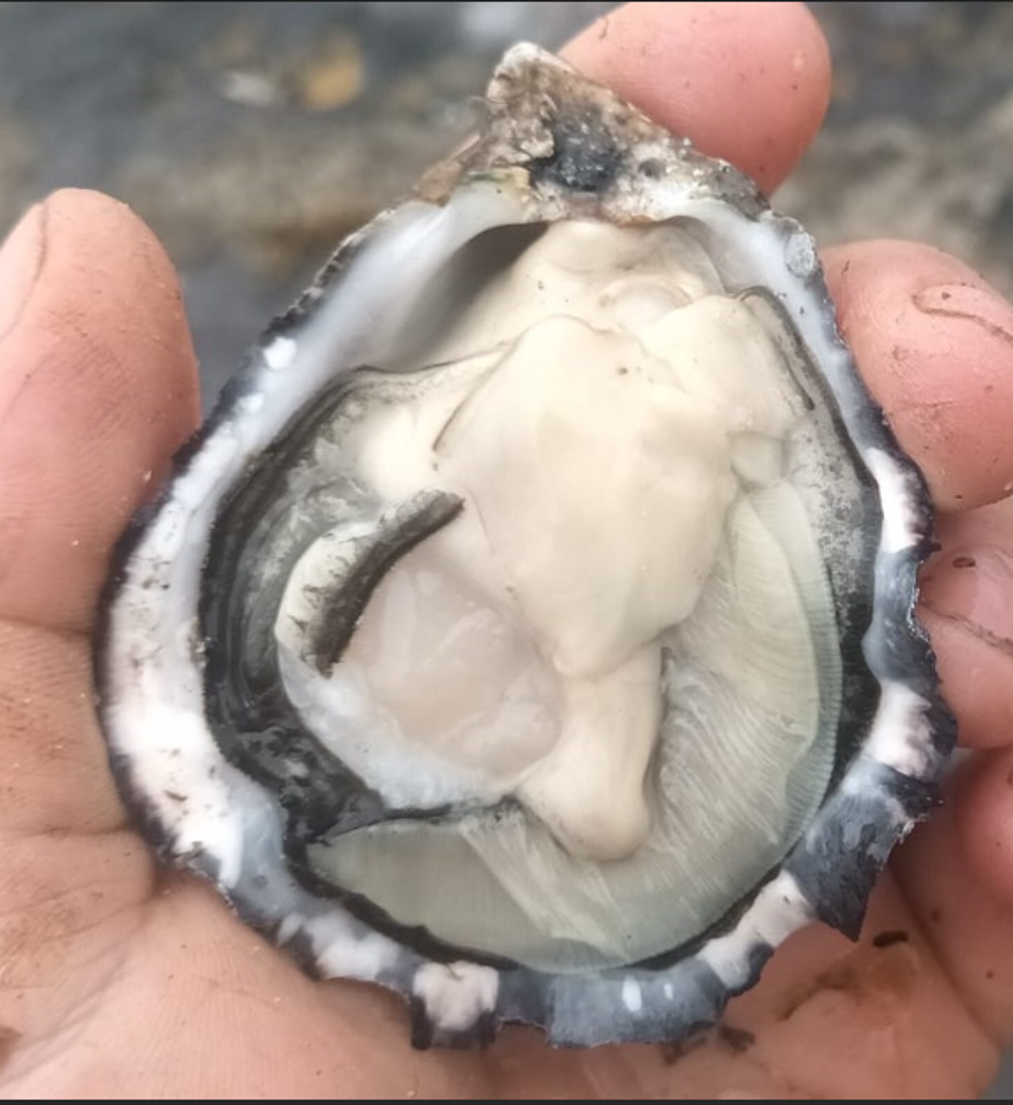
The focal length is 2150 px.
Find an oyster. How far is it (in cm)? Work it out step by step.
Position in the image: (536, 598)
Edges: (458, 1036), (621, 103)
Apparent size = sqrt((621 - 458)**2 + (1036 - 103)**2) = 947 px
True size ~ 8.1 cm
Distance from the camera = focal length * true size / apparent size = 2150 * 8.1 / 947 = 18.4 cm
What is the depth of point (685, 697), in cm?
18.6
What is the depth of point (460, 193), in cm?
18.4
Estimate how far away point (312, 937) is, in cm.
18.1
